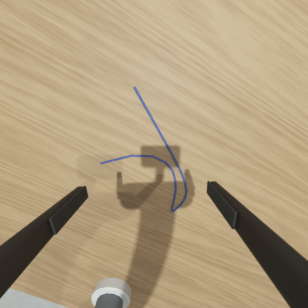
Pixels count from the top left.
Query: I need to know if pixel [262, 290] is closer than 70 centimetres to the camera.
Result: Yes.
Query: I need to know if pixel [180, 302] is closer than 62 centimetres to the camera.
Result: Yes.
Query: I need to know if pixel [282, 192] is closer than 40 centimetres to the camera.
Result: Yes.
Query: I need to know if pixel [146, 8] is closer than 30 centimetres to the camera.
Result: Yes.
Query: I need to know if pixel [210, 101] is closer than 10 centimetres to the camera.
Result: No.
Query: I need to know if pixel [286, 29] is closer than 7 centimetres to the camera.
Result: No.
